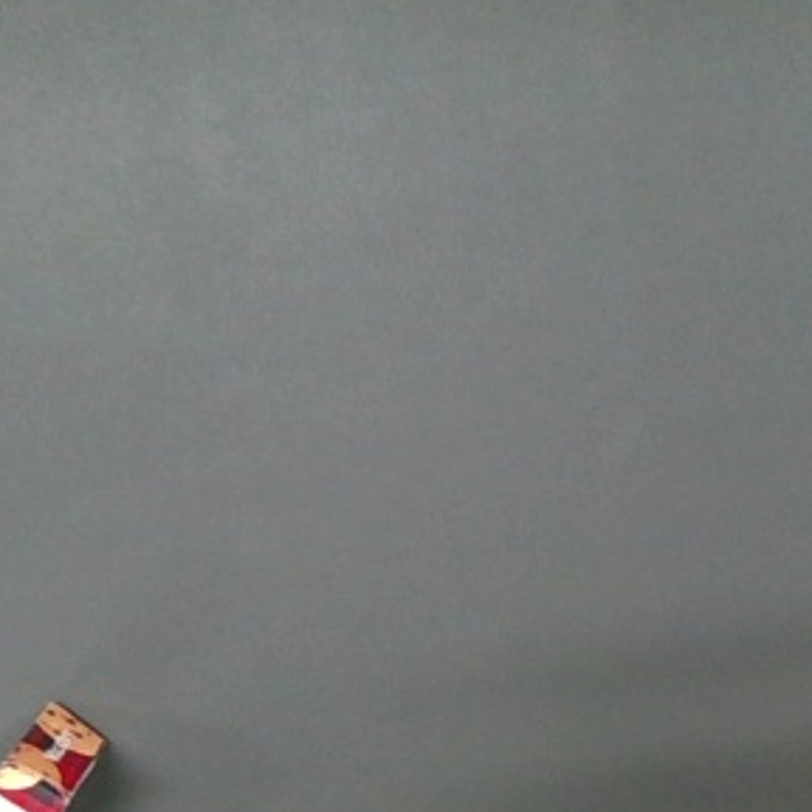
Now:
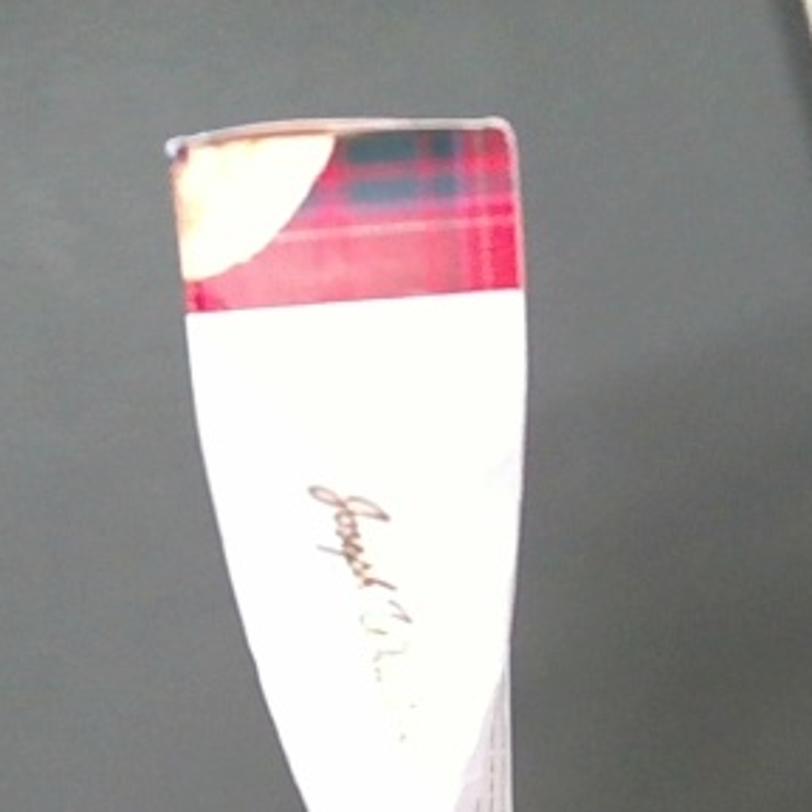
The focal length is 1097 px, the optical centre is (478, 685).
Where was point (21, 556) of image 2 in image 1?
[116, 410]
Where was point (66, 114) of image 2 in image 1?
[250, 37]
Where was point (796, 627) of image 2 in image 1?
[782, 632]
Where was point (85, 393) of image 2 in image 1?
[208, 280]
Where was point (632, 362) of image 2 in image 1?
[687, 360]
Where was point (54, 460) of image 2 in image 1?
[166, 333]
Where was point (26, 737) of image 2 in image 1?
[80, 574]
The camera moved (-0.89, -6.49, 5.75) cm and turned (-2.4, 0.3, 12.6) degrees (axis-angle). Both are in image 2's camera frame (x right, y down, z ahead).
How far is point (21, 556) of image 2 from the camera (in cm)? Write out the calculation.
Match in image 1: (116, 410)
Lens distortion: small
Corrected for the turn = (116, 410) rotated by (2.4, -0.3, -12.6) degrees = (49, 448)
Disparity in y = 448 - 556 = -108 px
Pixels from centre = 448 - 685 = -237 px
Depth = (focal length · move down - pixels from centre · move ahead) / disparity = (1097 · (-6.49) - (-237) · 5.75) / (-108) = (-7119.53 - (-1362.75)) / (-108) = -5756.78 / (-108) = 53.3 cm
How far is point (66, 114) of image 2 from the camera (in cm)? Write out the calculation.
Match in image 1: (250, 37)
Lens distortion: small
Corrected for the turn = (250, 37) rotated by (2.4, -0.3, -12.6) degrees = (94, 41)
Disparity in y = 41 - 114 = -73 px
Pixels from centre = 41 - 685 = -644 px
Depth = (focal length · move down - pixels from centre · move ahead) / disparity = (1097 · (-6.49) - (-644) · 5.75) / (-73) = (-7119.53 - (-3703)) / (-73) = -3416.53 / (-73) = 46.8 cm
